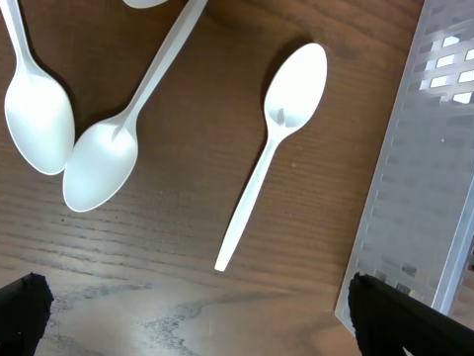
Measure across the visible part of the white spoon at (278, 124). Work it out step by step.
Actual span ≈ 13.8 cm
Endpoints: (228, 226), (318, 45)
Span in the image = √((318 − 228)² + (226 − 45)²) = 202 px
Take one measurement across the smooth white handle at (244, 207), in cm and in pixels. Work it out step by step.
Actual span ≈ 10.2 cm
Endpoints: (218, 269), (273, 140)
Span in the image = √((273 − 218)² + (269 − 140)²) = 140 px
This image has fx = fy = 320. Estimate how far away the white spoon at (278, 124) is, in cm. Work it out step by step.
Distance = focal length × actual span / span in the image = 320 × 13.8 / 202 = 21.9 cm
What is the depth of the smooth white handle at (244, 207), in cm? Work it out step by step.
Distance = focal length × actual span / span in the image = 320 × 10.2 / 140 = 23.3 cm
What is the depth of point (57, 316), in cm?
21.8
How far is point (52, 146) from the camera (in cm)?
19.0
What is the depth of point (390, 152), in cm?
23.9
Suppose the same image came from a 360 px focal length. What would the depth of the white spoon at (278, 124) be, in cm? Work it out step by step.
Distance = focal length × actual span / span in the image = 360 × 13.8 / 202 = 24.6 cm
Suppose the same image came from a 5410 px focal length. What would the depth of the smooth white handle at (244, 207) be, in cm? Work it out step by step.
Distance = focal length × actual span / span in the image = 5410 × 10.2 / 140 = 394.2 cm
